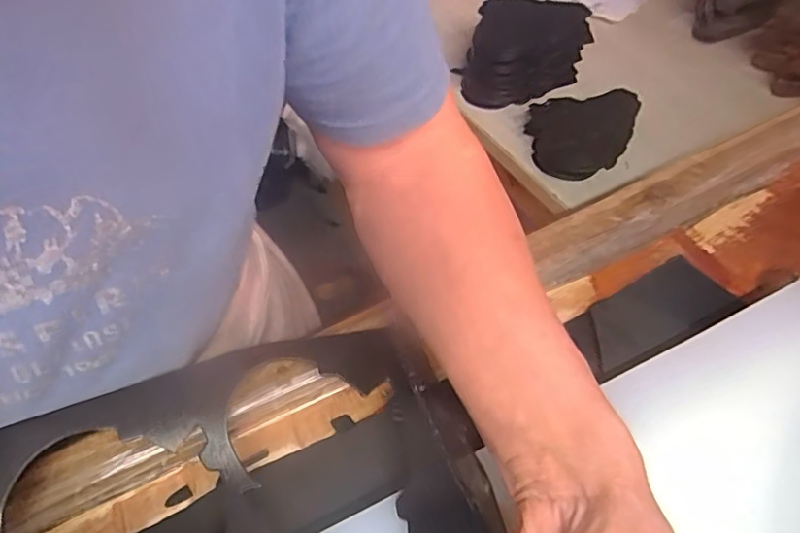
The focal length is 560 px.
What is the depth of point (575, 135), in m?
0.705
